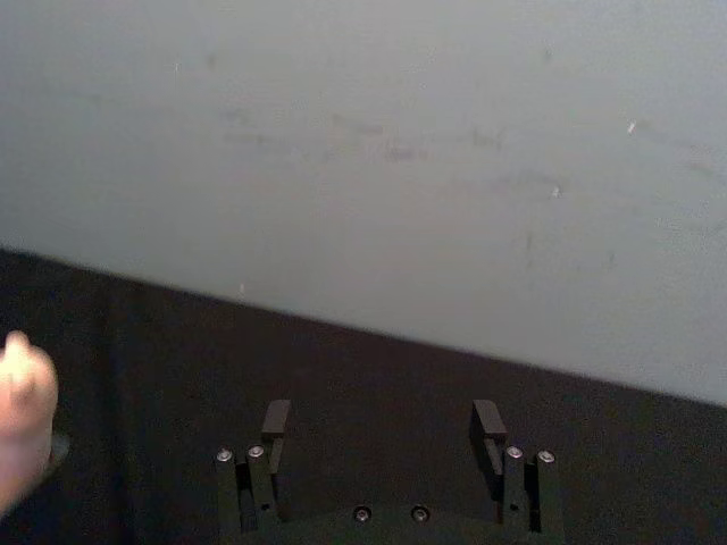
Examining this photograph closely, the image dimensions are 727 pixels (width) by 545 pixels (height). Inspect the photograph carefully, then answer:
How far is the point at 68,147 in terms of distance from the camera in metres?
0.423

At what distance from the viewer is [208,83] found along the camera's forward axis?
36.3 cm

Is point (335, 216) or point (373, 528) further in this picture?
point (335, 216)

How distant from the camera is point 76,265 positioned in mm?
471

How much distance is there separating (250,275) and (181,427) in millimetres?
170

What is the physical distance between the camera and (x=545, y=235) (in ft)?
1.141

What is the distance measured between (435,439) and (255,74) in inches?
12.05

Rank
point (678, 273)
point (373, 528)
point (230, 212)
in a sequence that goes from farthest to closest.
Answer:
point (230, 212)
point (678, 273)
point (373, 528)

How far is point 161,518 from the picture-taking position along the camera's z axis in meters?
0.241

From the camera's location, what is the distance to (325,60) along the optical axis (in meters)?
0.332

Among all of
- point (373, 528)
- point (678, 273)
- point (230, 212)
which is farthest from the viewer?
point (230, 212)

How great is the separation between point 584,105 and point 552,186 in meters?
0.059

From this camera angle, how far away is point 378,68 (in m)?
0.326

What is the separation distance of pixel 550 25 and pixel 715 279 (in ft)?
0.730

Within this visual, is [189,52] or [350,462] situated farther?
[189,52]

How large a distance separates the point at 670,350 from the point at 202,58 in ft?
1.465

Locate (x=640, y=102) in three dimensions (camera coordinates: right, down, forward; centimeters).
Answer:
(18.5, -11.3, 29.5)

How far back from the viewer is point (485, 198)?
0.347 meters

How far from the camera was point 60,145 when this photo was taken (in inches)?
16.72

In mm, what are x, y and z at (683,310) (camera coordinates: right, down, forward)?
(252, 30, 346)

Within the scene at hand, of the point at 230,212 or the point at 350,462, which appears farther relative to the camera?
the point at 230,212

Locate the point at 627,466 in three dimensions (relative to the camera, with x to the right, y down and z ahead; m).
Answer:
(0.182, 0.132, 0.302)

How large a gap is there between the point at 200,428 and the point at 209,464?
3.1cm
